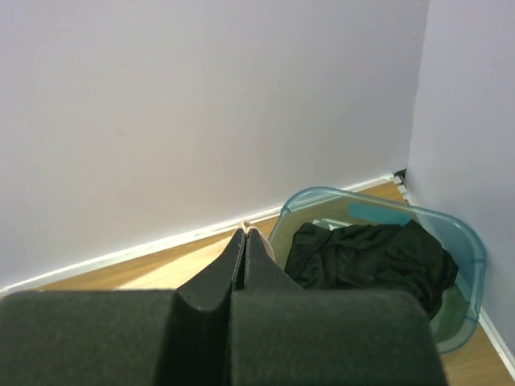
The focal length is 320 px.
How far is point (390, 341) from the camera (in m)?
0.031
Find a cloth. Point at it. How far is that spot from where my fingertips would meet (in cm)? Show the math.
Where the fingertips would meet: at (246, 236), depth ~ 14.9 cm
Cloth: at (355, 256), depth ~ 61.8 cm
Forward = object depth - fingertip depth = 61.8 - 14.9 = 46.9 cm
Right of the fingertips ~ 19.3 cm
Down from the fingertips ~ 10.2 cm
Distance = sqrt(forward**2 + right**2 + down**2) = sqrt(46.9**2 + 19.3**2 + 10.2**2) = 51.7 cm
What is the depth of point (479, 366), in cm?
49.0
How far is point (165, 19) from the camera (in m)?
0.437
